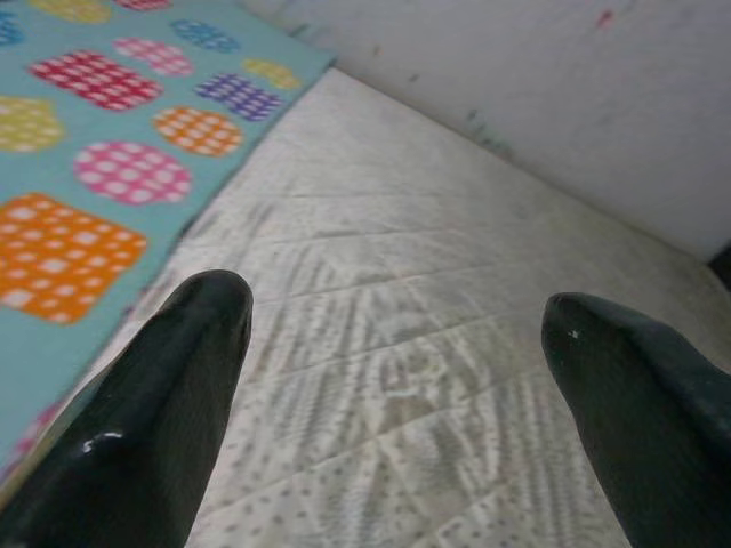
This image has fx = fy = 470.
The camera sees the surface at (340, 275) at a depth of 59.9 cm.
In camera coordinates, the surface at (260, 187) has a depth of 66.0 cm.
The distance from the camera to the surface at (130, 379) is 6.2 cm.
